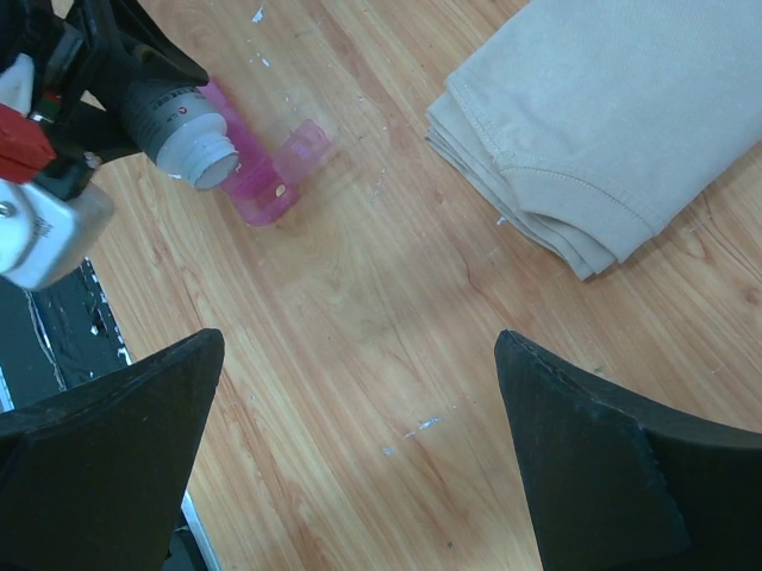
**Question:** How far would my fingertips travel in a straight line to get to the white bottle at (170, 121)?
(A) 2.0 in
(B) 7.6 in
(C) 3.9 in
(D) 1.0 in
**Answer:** (B)

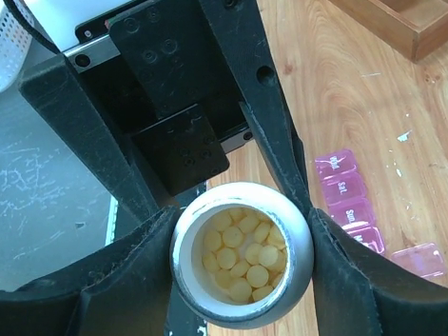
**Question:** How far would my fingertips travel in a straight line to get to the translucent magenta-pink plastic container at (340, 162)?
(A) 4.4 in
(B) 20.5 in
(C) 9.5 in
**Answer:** (C)

